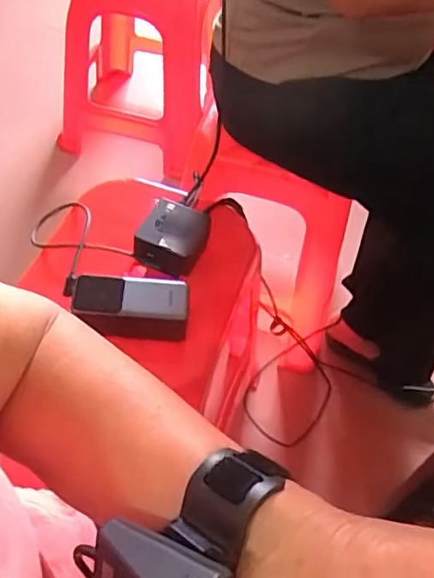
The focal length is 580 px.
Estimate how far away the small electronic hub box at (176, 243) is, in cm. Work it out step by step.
Endpoints: (184, 204), (157, 270)
Physical span ≈ 9.1 cm
Apparent span = √((184 − 157)² + (270 − 204)²) = 71 px
Depth = focal length × physical span / apparent span = 580 × 9.1 / 71 = 74.3 cm
